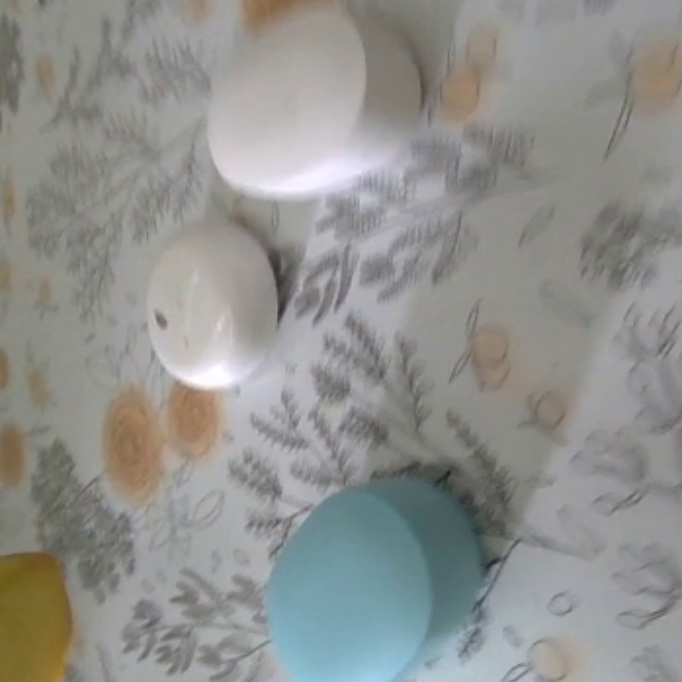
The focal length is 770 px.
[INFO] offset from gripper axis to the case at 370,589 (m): 0.007 to the left; 0.054 down
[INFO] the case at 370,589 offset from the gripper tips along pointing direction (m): 0.052
